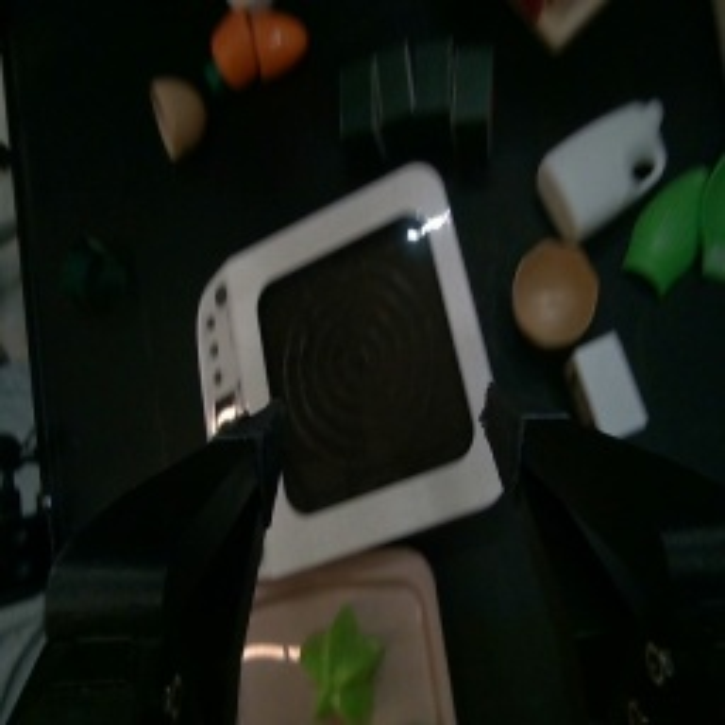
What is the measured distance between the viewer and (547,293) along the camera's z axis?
24.9cm

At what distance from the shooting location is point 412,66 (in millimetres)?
277

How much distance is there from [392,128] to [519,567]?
21.9 centimetres

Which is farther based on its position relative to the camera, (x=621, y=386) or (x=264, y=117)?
(x=264, y=117)

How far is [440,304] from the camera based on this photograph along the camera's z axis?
25.7 centimetres

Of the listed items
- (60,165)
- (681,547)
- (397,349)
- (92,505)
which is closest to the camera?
(681,547)

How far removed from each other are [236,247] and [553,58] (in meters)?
0.241

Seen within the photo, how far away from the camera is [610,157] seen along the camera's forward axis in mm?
245

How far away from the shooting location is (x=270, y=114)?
347 mm

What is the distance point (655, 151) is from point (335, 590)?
280 millimetres

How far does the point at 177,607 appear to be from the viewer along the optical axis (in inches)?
2.92

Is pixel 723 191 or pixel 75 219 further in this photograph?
pixel 75 219

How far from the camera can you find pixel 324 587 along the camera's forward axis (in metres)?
0.301

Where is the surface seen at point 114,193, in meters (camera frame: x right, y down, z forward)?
(-0.218, -0.112, 0.388)

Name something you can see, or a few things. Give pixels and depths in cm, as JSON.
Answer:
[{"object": "detergent", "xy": [601, 165], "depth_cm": 24.4}, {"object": "white scale", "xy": [355, 341], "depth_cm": 27.4}]

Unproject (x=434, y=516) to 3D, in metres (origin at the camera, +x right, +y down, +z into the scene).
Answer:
(0.041, 0.065, 0.253)

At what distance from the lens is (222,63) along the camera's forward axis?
0.330 meters

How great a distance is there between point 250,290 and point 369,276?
0.081 metres
